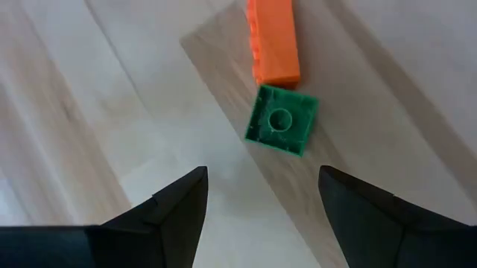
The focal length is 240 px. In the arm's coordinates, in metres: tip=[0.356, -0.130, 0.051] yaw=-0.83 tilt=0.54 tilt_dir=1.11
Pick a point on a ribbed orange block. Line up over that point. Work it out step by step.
Ribbed orange block: at (275, 39)
Where the gripper would land: (271, 177)
Error right in the picture ~ 0.007 m
Error up in the picture ~ 0.070 m
Picture right, in the arm's axes = (cos(yaw), sin(yaw)) = (cos(-0.83), sin(-0.83)) = (0.675, -0.738)
Picture up, in the arm's axes = (-sin(yaw), cos(yaw)) = (0.738, 0.675)
Move = error right * picture right + error up * picture up = 0.007 * (0.675, -0.738) + 0.070 * (0.738, 0.675) = (0.056, 0.042) m
Target = tip + move = (0.356, -0.130) + (0.056, 0.042) = (0.412, -0.088) m
Length of the move = sqrt(0.056**2 + 0.042**2) = 0.070 m
Lined up already (within 0.02 m)? 0.070 >= 0.02, so no
